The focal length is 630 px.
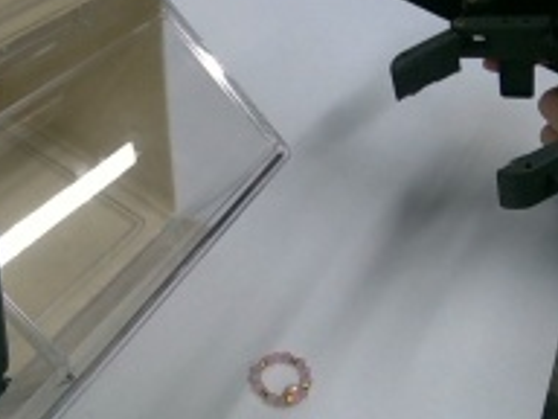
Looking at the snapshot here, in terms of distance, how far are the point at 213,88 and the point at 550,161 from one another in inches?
5.51

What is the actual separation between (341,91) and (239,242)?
16.8cm

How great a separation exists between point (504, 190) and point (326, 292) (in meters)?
0.104

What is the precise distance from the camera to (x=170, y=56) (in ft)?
0.842

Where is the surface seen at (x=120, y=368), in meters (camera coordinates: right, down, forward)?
(-0.069, 0.068, 0.269)

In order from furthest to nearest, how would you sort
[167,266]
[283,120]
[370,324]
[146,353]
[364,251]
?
[283,120] > [364,251] > [370,324] > [146,353] > [167,266]

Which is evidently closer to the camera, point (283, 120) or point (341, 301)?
point (341, 301)

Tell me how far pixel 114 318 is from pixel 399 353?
16.8 centimetres

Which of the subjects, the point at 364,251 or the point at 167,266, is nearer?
the point at 167,266

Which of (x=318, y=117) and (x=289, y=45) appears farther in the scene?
(x=289, y=45)

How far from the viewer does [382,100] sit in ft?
1.495

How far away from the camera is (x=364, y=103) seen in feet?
1.474

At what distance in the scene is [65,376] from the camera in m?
0.176

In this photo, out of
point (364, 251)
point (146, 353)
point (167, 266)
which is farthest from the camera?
point (364, 251)

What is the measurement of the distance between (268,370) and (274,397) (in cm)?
1.3

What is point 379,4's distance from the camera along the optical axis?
55.2 cm

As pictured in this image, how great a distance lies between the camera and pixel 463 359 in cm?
32.2

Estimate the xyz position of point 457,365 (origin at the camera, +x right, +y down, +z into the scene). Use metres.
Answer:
(0.089, 0.078, 0.319)

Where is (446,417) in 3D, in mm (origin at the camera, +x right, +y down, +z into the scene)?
(77, 97, 297)

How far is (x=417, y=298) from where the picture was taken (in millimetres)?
342

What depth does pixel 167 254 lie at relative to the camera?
8.51 inches

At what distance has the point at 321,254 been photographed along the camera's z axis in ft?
1.129

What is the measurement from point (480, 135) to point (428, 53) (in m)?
0.142
